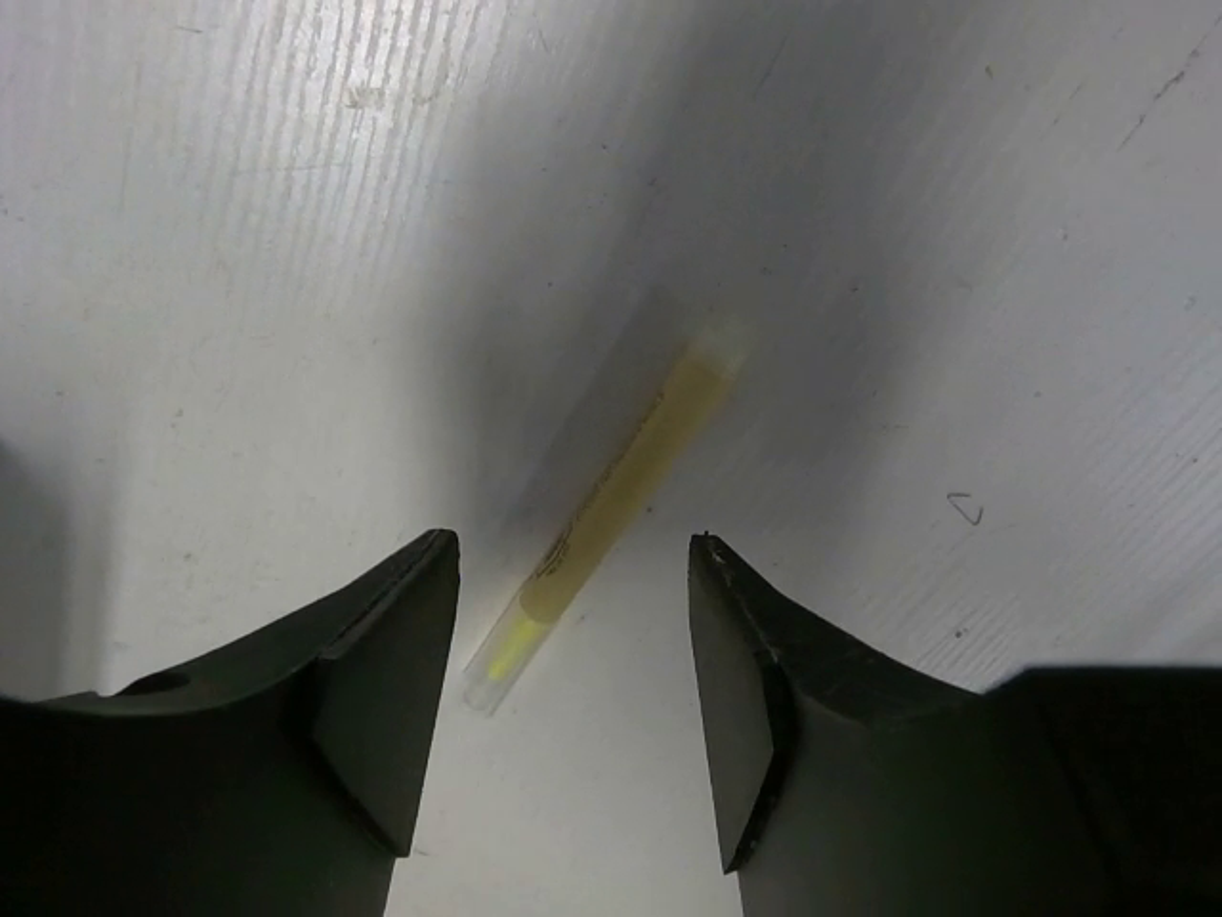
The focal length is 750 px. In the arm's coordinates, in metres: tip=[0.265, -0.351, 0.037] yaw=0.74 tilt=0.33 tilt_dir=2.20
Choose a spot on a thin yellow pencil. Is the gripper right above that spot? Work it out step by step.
Thin yellow pencil: pixel (615, 503)
Going straight down, the gripper lands at: (569, 487)
Error right in the picture ≈ 0.010 m
Error up in the picture ≈ -0.002 m
Picture right, in the arm's axes = (cos(yaw), sin(yaw)) = (cos(0.74), sin(0.74)) = (0.738, 0.674)
Picture up, in the arm's axes = (-sin(yaw), cos(yaw)) = (-0.674, 0.738)
Move = error right · picture right + error up · picture up = 0.010 · (0.738, 0.674) + (-0.002) · (-0.674, 0.738) = (0.009, 0.005) m
Target = tip + move = (0.265, -0.351) + (0.009, 0.005) = (0.274, -0.346) m
Distance to move = √(0.009² + 0.005²) = 0.010 m
Lined up (within 0.02 m)? 0.010 < 0.02, so yes
